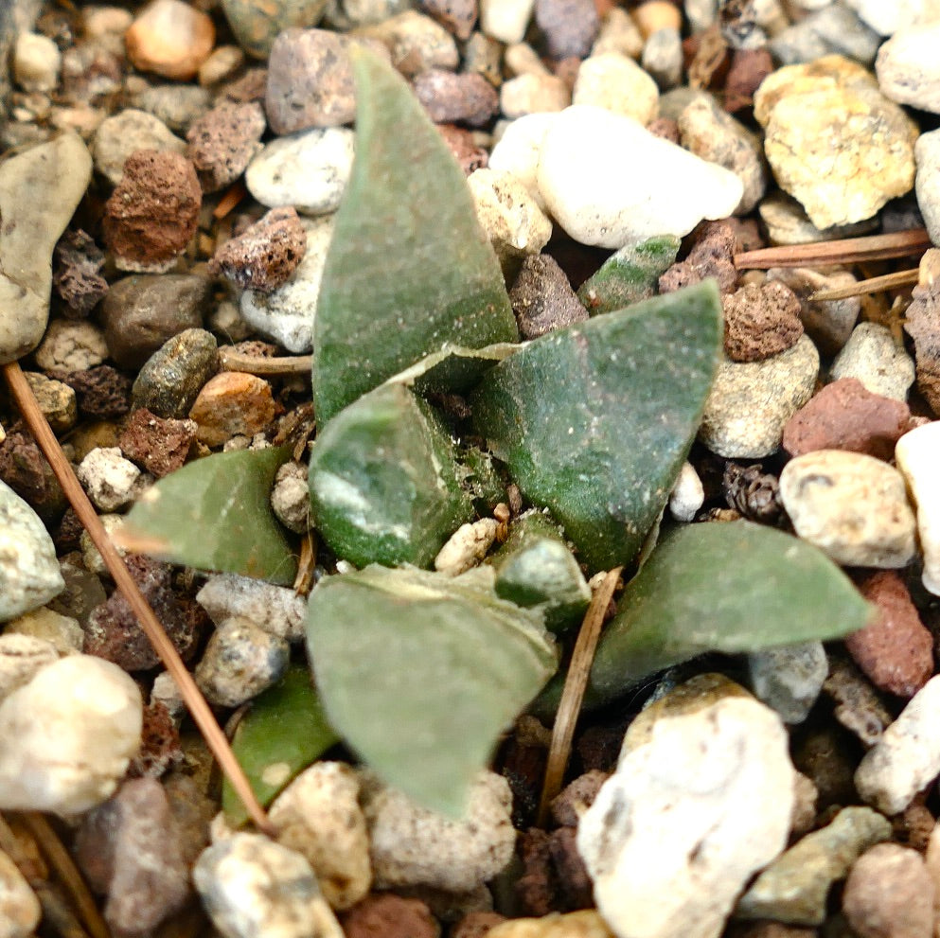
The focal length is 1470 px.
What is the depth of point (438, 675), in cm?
8.4
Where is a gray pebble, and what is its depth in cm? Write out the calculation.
Location: (813, 868)
Edge pixels: (741, 917), (877, 813)
Size in the image = sqrt((877 - 741)^2 + (917 - 813)^2) = 171 px
Real size ≈ 1.1 cm
Depth = focal length * real size / size in the image = 1470 * 1.1 / 171 = 9.5 cm
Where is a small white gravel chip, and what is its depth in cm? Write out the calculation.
Location: (621, 188)
Edge pixels: (540, 160), (736, 205)
Size in the image = sqrt((736 - 540)^2 + (205 - 160)^2) = 201 px
Real size ≈ 1.5 cm
Depth = focal length * real size / size in the image = 1470 * 1.5 / 201 = 11.0 cm
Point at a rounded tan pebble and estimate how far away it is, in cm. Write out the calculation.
Location: (850, 507)
Edge pixels: (787, 465), (915, 552)
Size in the image = sqrt((915 - 787)^2 + (552 - 465)^2) = 155 px
Real size ≈ 1.0 cm
Depth = focal length * real size / size in the image = 1470 * 1.0 / 155 = 9.5 cm
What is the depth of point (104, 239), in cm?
11.8
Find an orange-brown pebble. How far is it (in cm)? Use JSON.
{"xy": [232, 407], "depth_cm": 11.1}
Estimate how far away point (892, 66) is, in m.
0.118
